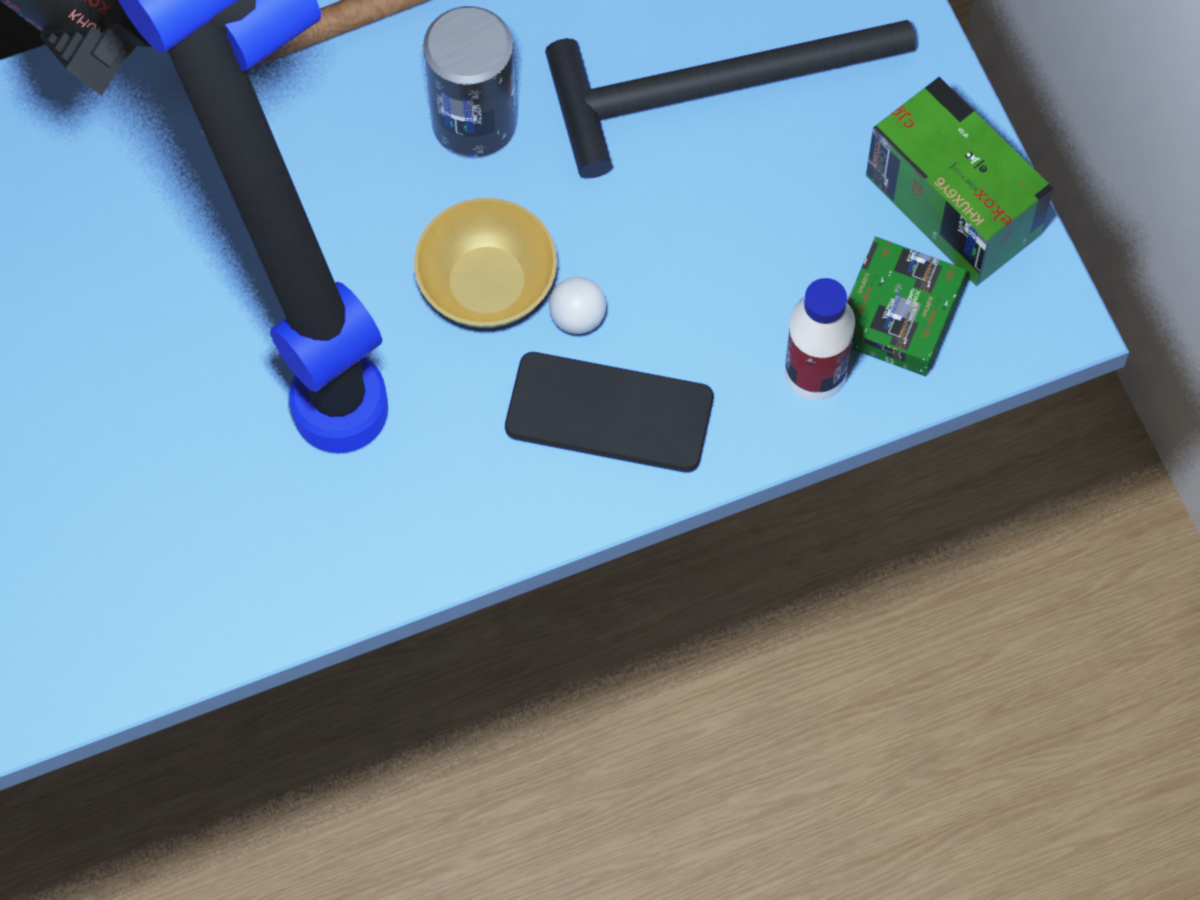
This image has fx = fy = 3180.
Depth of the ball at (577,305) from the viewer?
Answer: 2.34 meters
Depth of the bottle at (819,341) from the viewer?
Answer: 2.27 meters
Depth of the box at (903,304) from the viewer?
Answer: 2.35 meters
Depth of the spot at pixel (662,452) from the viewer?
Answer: 2.33 meters
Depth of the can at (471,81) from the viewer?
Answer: 2.33 meters
